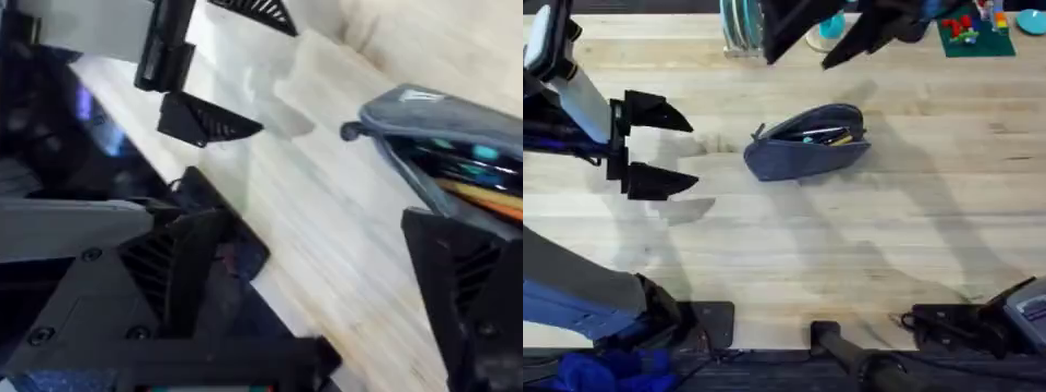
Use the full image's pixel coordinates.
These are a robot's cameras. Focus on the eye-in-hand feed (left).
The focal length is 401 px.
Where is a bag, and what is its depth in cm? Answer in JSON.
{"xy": [501, 164], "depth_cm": 35.8}
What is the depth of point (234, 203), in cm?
60.6
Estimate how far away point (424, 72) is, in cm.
41.9
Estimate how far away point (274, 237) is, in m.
0.570
